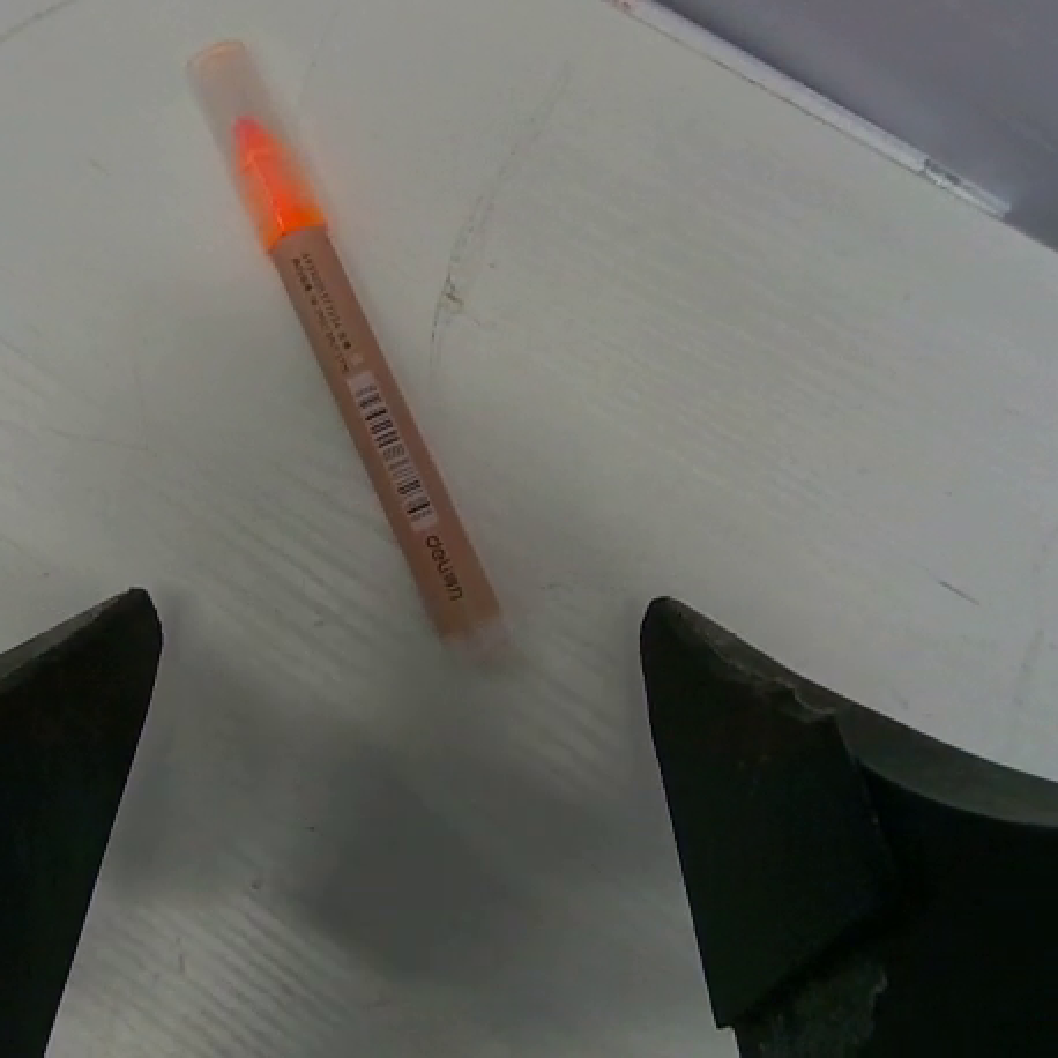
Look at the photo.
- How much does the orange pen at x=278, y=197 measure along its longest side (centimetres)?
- 13 cm.
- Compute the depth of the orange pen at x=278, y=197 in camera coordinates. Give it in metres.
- 0.16 m.
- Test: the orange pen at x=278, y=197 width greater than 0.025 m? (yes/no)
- No.
